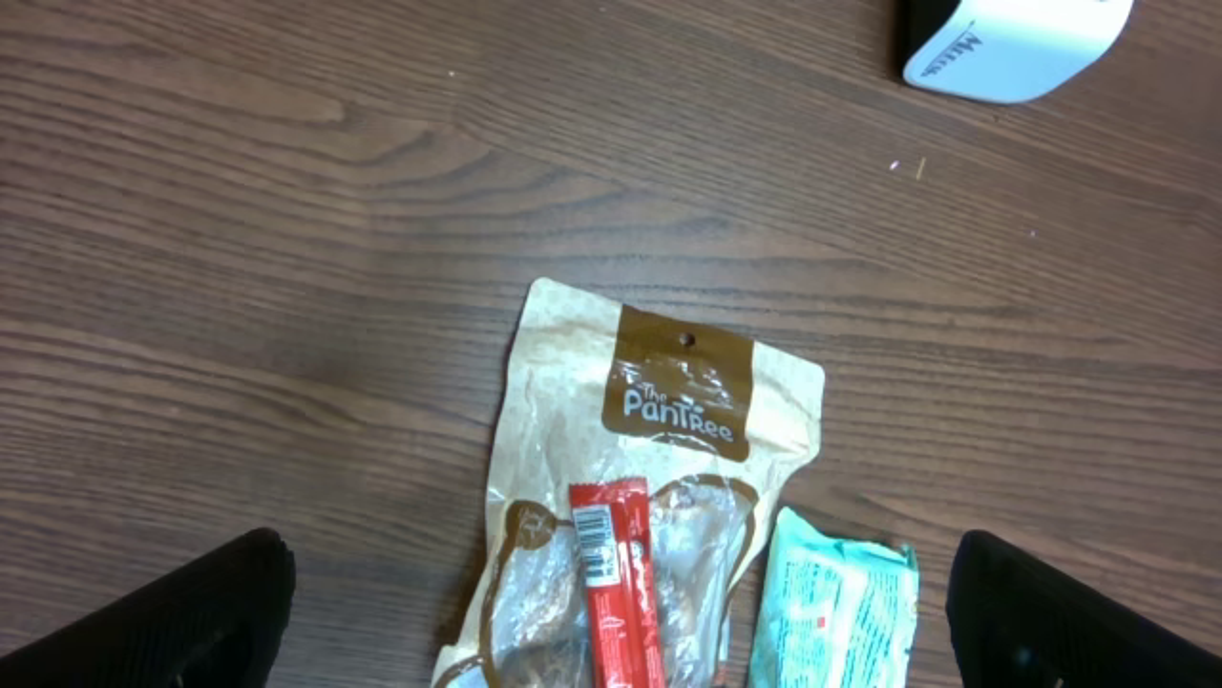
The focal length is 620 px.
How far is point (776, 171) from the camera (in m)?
0.317
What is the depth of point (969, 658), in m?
0.081
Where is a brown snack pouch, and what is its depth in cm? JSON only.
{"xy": [652, 398], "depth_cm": 27.2}
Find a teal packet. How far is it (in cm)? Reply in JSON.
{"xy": [842, 583], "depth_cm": 28.6}
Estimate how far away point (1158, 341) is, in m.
0.371
